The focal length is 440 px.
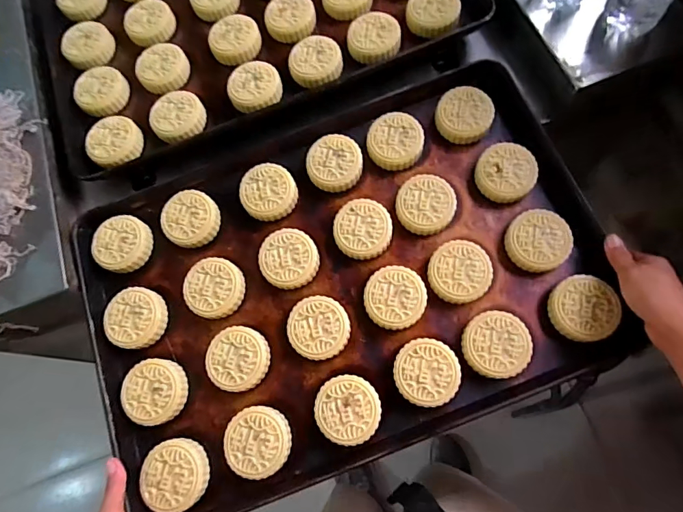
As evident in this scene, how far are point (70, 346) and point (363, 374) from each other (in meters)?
0.567

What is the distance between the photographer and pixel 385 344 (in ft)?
1.673

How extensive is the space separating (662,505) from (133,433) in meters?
1.311

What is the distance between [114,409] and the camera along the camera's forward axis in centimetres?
49.2

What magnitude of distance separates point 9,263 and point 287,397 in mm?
373

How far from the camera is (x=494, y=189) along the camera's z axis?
52.8cm

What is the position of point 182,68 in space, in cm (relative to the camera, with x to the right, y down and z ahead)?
(-22.5, -26.6, 61.8)

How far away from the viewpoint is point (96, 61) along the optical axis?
64.5 cm

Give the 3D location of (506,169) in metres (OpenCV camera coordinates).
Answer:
(0.199, -0.105, 0.526)

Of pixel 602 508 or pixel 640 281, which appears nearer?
pixel 640 281

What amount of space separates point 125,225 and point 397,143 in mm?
362

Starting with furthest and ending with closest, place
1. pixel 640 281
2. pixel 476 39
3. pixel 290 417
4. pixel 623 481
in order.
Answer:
pixel 623 481 → pixel 476 39 → pixel 290 417 → pixel 640 281

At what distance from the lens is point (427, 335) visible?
501mm

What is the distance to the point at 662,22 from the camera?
515 millimetres

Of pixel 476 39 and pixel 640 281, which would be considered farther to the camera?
pixel 476 39

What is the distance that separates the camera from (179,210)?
551 mm

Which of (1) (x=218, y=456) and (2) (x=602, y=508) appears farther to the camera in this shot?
(2) (x=602, y=508)

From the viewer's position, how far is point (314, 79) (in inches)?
22.69

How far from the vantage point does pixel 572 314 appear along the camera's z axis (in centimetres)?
47.7

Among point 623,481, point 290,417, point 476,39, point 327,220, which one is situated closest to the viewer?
point 290,417

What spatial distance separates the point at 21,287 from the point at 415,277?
471mm

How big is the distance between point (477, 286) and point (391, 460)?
0.883 meters

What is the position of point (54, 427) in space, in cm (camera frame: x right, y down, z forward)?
(-114.2, 68.3, 173.7)
